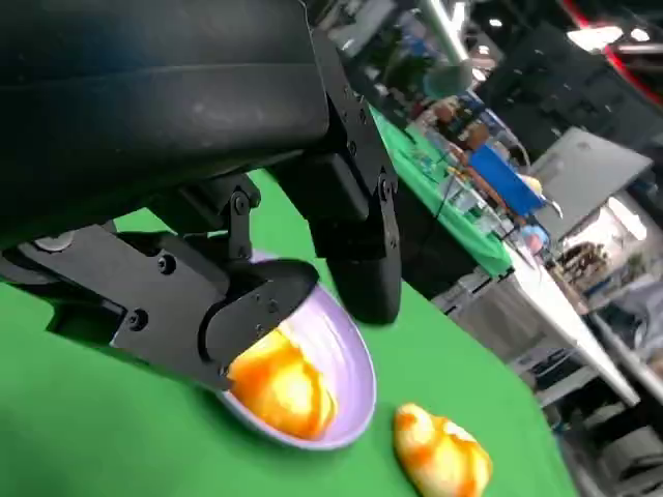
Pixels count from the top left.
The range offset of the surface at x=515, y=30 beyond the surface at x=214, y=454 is 511 cm.
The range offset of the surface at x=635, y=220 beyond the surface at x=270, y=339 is 415 cm.
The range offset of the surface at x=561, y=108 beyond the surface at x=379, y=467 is 181 cm.
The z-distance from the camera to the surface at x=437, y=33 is 144 cm.
